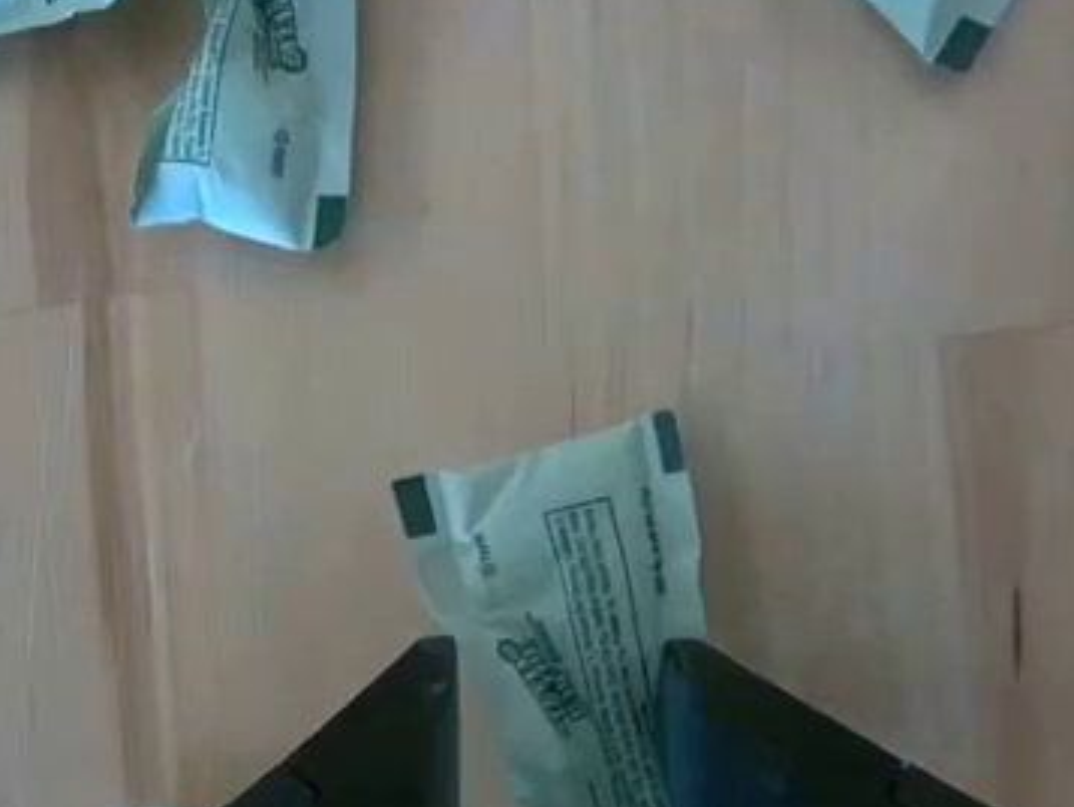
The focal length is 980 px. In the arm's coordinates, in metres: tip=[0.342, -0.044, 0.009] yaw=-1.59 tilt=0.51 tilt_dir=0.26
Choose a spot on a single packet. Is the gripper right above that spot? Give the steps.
Single packet: pixel (576, 576)
Spot straight below the gripper: (566, 681)
Gap right in the image ≈ 0.002 m
Gap up in the image ≈ 0.012 m
Image right, in the arm's axes = (cos(yaw), sin(yaw)) = (cos(-1.59), sin(-1.59)) = (-0.019, -1.000)
Image up, in the arm's axes = (-sin(yaw), cos(yaw)) = (1.000, -0.019)
Move = gap right × image right + gap up × image up = 0.002 × (-0.019, -1.000) + 0.012 × (1.000, -0.019) = (0.012, -0.002) m
New position = tip + move = (0.342, -0.044) + (0.012, -0.002) = (0.354, -0.046) m
Length of the move = √(0.012² + (-0.002)²) = 0.012 m
Lined up (within 0.02 m)? 0.012 < 0.02, so yes
